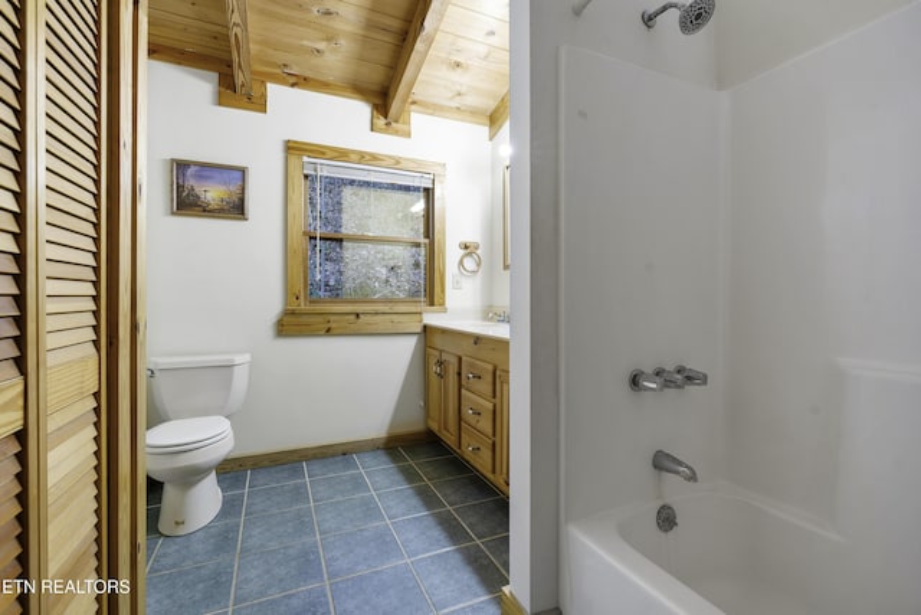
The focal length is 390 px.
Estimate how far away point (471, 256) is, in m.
2.89
